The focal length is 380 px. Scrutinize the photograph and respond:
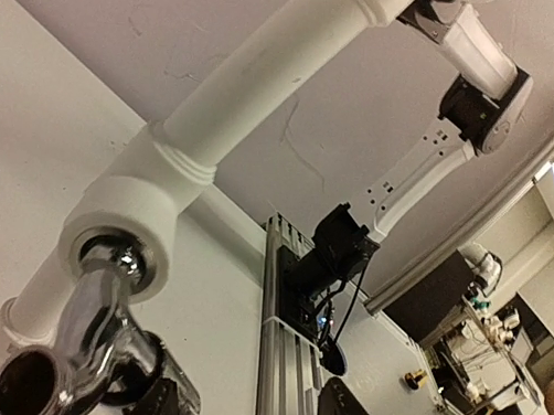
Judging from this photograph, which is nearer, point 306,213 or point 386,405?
point 386,405

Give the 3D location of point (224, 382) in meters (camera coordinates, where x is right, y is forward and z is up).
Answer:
(-0.048, 0.330, -0.167)

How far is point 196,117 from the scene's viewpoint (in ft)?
0.396

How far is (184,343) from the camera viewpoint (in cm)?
32.9

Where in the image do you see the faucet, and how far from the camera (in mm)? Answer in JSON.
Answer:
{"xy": [75, 346], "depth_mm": 67}

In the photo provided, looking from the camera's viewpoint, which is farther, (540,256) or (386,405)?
(540,256)

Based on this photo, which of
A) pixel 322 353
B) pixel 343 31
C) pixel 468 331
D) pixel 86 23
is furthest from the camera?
pixel 468 331

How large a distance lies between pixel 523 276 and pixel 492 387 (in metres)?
1.629

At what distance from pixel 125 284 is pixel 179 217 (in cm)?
40.1

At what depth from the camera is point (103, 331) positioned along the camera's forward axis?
7.5 centimetres

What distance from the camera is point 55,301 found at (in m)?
0.150

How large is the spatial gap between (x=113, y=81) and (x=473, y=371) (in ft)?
9.835

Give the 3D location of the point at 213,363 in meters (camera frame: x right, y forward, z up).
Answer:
(-0.060, 0.339, -0.151)

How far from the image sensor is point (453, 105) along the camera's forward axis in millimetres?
462

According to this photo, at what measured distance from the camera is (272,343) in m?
0.426

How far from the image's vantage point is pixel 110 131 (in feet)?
1.631

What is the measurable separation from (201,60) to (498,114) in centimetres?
48.6

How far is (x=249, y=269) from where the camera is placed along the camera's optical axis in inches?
21.34
